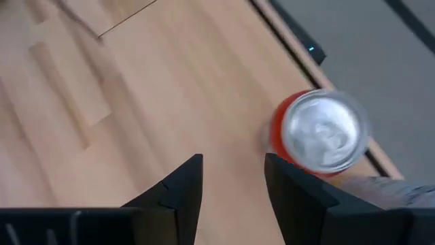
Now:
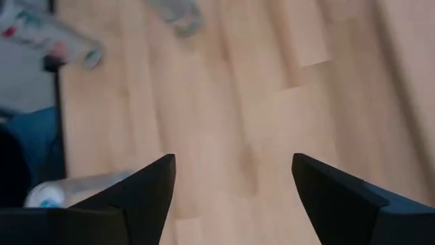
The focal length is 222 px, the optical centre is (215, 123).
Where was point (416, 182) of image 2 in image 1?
hidden
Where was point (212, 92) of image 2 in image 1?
[17, 175]
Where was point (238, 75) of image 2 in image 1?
[38, 151]
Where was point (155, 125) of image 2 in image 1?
out of view
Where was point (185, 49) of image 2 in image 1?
out of view
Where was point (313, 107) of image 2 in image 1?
[108, 159]
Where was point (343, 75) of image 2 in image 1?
[124, 123]
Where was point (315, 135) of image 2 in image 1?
[116, 183]
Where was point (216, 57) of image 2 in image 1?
[13, 140]
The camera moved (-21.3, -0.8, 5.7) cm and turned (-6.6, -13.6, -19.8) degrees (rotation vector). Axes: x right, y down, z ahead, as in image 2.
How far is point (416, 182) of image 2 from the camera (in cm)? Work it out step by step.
In image 1: hidden, so can't triangulate
Estimated depth ~ 26.0 cm
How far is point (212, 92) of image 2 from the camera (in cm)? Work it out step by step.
In image 1: (17, 175)
Lens distortion: small
With the camera's turn undone = (17, 175) rotated by (6.6, 13.6, 19.8) degrees = (95, 93)
Parallax in x = 95 - 212 = -117 px
Pixels from centre = 95 - 215 = -120 px
Depth = (focal length * move right - pixels from centre * move ahead) / parallax = (222 * (-21.3) - (-120) * 5.7) / (-117) = (-4728.6 - (-684)) / (-117) = -4044.6 / (-117) = 34.6 cm
